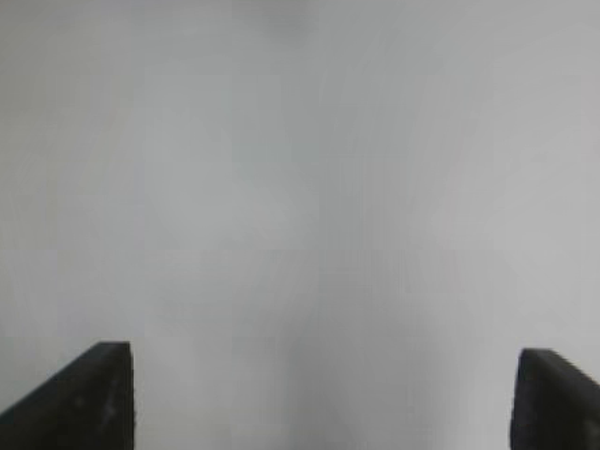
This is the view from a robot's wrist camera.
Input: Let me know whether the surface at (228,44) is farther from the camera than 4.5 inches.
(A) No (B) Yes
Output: B
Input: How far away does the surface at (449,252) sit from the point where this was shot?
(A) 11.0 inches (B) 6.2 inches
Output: A
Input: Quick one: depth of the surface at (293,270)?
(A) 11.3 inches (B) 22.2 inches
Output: A
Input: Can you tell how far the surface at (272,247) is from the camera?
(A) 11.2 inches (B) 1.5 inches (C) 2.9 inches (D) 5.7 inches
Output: A
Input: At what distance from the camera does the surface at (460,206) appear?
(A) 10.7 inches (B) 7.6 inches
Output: A
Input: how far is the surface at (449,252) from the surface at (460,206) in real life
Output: 0.8 inches
